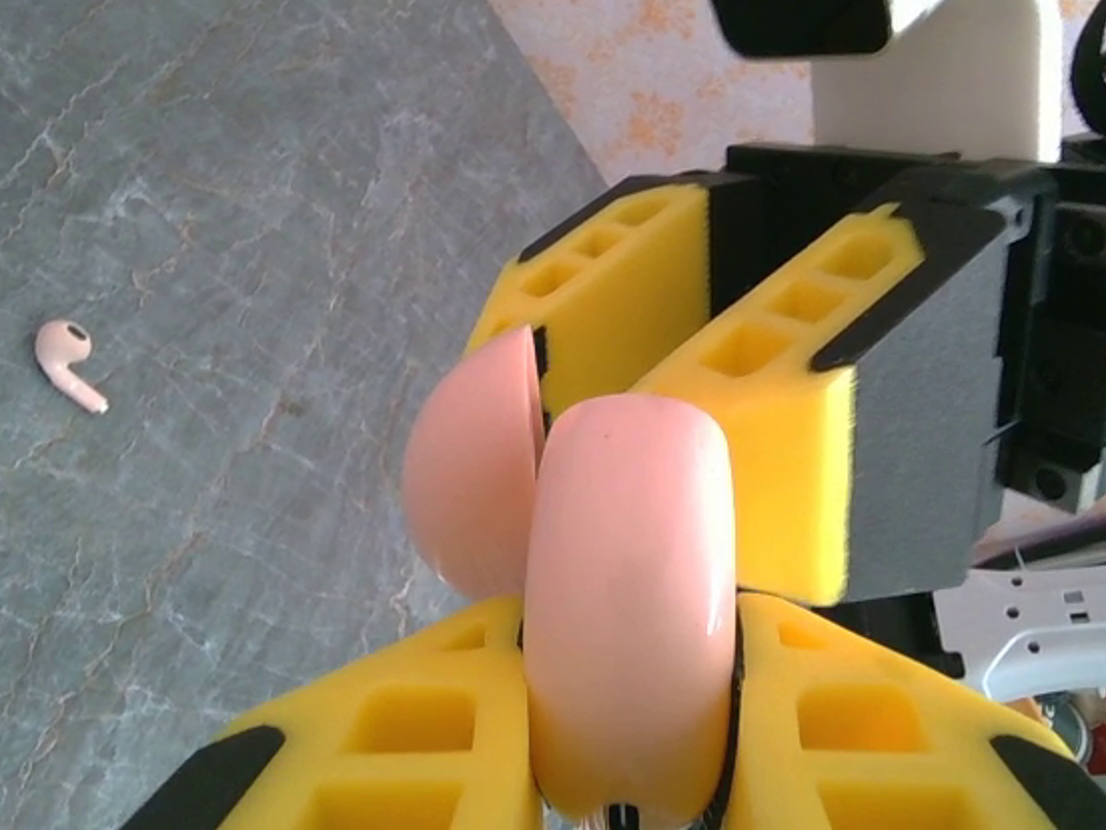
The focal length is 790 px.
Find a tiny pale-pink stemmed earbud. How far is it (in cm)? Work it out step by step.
Pixel: (63, 343)
Edges: (57, 322), (78, 403)
Span in the image = sqrt((78 - 57)^2 + (403 - 322)^2) = 84 px
True span ≈ 2.7 cm
Distance from the camera = focal length * true span / span in the image = 790 * 2.7 / 84 = 25.4 cm
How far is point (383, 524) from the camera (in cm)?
34.1
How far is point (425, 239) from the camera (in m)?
0.43
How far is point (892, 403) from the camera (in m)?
0.10
